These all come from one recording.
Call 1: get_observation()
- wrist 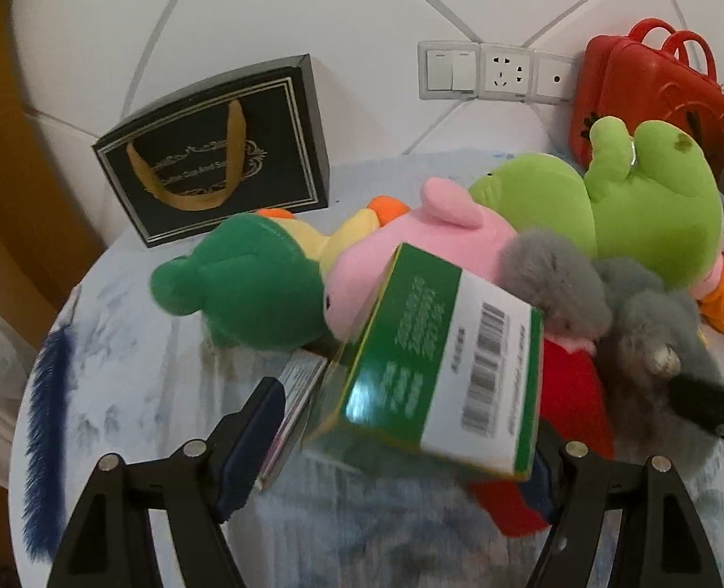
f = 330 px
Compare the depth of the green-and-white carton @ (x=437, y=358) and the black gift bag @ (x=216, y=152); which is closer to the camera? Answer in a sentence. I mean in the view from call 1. The green-and-white carton is nearer the lens.
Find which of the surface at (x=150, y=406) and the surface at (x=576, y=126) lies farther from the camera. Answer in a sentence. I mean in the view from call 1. The surface at (x=576, y=126) lies farther out.
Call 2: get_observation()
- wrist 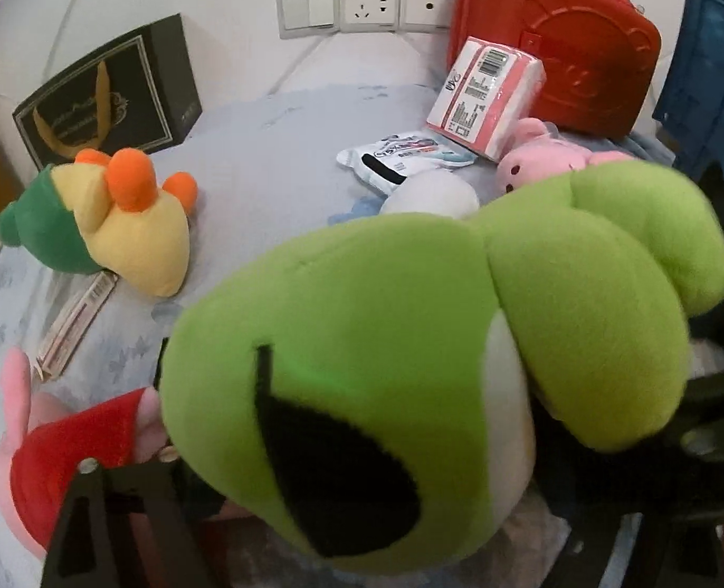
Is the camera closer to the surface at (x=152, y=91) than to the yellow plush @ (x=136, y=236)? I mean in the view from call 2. No.
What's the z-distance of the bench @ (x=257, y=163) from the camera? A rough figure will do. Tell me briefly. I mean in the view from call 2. Looks like 12 inches.
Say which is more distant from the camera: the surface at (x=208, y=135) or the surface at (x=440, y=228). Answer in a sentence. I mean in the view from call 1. The surface at (x=208, y=135) sits farther back.
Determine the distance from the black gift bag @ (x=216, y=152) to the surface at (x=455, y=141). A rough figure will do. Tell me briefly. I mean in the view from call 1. Best guess: 13 inches.
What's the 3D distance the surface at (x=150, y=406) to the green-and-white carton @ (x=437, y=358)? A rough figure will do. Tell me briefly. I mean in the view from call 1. ~11 inches
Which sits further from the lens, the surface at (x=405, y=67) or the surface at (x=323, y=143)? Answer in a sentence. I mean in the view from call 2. The surface at (x=405, y=67) sits farther back.
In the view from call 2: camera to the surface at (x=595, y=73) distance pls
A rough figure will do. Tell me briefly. Estimated at 10 inches.
